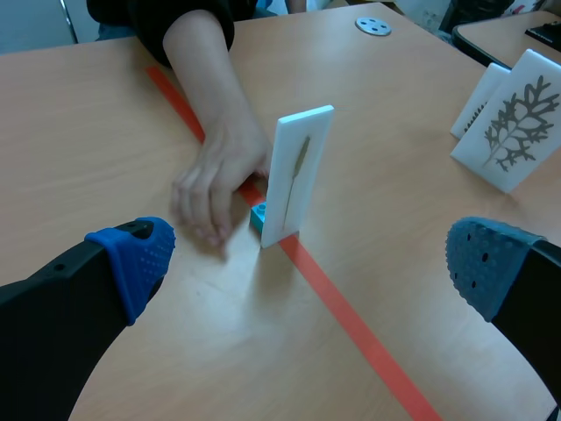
From the lens, the many-lobed leaf seen at x=513, y=122 is about 40.7 cm away.
Ranking the surface at x=56, y=365 and the surface at x=333, y=196 by depth, the farther comes out as the surface at x=333, y=196.
The camera's distance to the surface at x=420, y=68 comes out to 61.5 cm.
The surface at x=351, y=207 lies at roughly 38.8 cm from the camera.
The distance from the camera to the surface at x=520, y=367 is 30.4 cm.
Measured point to point, the surface at x=56, y=365 and the many-lobed leaf seen at x=513, y=122 are 48.7 cm apart.
Of the surface at x=356, y=53 and the surface at x=90, y=334, the lower depth value goes to the surface at x=90, y=334.
